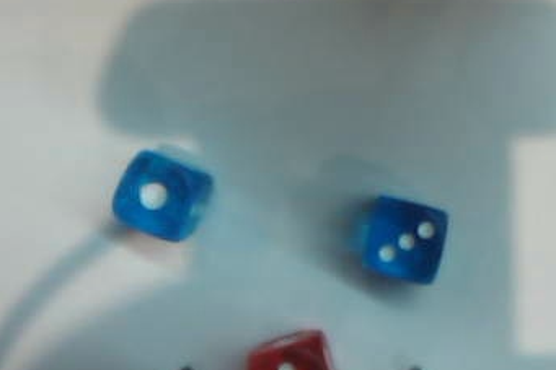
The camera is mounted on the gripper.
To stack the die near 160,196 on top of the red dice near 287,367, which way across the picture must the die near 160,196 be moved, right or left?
right
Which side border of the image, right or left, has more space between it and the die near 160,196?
right
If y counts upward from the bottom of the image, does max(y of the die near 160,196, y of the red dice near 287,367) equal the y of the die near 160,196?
yes
